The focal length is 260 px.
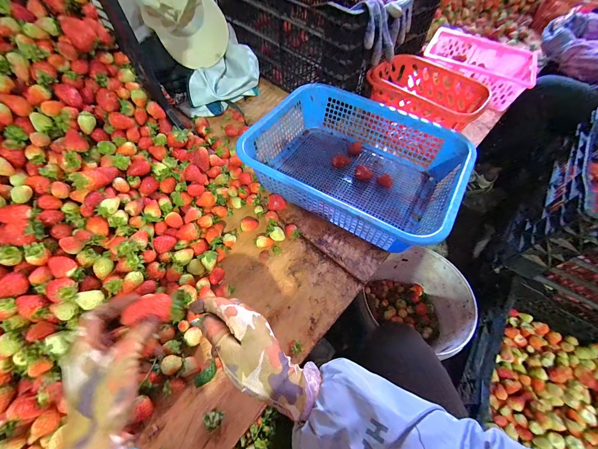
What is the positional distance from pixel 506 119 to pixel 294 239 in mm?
889

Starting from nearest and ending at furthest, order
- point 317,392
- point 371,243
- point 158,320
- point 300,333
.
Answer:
point 317,392, point 158,320, point 300,333, point 371,243

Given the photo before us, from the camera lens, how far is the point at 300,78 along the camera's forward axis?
675mm

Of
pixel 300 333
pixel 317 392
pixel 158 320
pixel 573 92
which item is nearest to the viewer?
pixel 317 392

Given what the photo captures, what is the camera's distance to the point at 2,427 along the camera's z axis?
31.3cm

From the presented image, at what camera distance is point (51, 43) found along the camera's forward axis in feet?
1.30

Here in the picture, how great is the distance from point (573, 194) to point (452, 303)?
0.34 meters

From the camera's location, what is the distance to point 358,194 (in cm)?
53.8

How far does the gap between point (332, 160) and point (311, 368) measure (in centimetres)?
42.5

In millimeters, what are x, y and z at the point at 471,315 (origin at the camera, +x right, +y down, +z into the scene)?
(387, 204, 591)

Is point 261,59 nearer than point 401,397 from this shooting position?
No

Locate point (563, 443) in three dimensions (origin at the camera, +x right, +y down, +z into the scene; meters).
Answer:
(0.536, 0.443, 0.533)

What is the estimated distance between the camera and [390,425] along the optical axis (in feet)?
0.79

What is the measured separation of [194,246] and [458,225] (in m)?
1.03

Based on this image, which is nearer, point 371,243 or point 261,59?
point 371,243

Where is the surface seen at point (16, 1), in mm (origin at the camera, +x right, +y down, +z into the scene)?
(-411, -324, 383)

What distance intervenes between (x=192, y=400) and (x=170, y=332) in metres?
0.10

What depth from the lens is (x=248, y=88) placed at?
68.7 cm

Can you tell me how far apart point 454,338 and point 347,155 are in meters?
0.48

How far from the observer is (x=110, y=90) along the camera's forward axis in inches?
17.93

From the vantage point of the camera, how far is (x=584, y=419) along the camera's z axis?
0.56 meters

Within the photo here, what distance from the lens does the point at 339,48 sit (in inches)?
21.77
